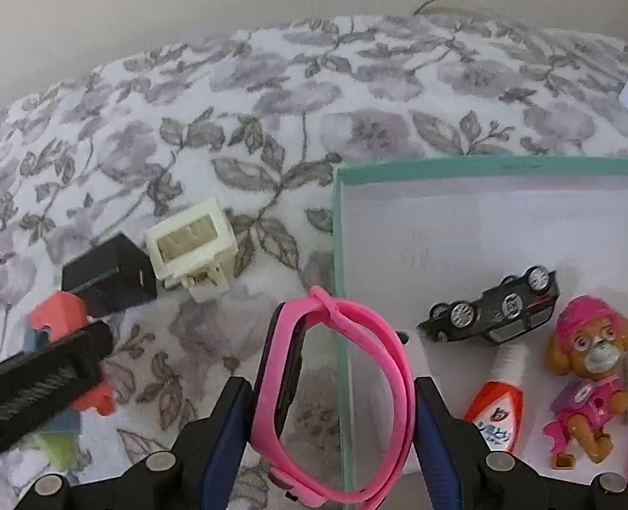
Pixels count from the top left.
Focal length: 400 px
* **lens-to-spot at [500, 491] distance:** 2.5 inches.
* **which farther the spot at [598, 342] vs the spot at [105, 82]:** The spot at [105, 82].
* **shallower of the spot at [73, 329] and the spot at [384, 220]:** The spot at [73, 329].
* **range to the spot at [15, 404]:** 3.1 inches.
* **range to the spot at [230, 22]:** 16.6 inches.
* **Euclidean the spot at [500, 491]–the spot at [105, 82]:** 20.8 inches.
